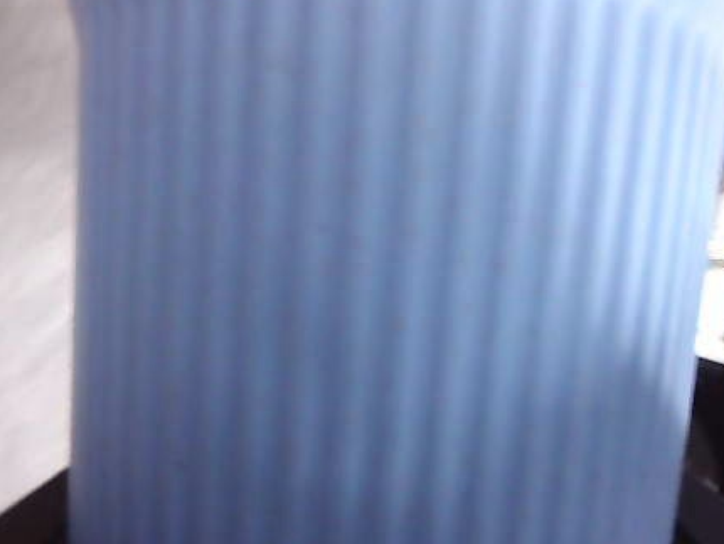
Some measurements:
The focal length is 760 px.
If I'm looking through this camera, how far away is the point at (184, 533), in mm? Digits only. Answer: 65
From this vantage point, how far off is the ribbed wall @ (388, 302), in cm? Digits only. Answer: 6.0
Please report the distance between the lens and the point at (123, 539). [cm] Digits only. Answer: 6.9
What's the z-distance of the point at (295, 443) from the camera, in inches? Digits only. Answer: 2.4
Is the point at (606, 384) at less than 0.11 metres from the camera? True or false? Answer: true
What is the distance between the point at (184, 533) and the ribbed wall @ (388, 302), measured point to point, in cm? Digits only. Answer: 2.6
